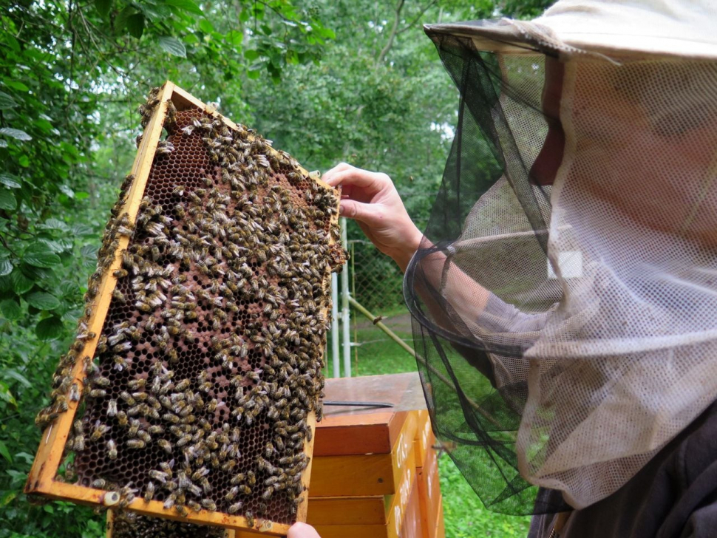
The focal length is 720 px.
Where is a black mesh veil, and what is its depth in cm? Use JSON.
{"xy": [434, 323], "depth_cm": 64.0}
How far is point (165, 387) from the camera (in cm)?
60.1
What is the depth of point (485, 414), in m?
0.618
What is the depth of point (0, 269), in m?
0.764
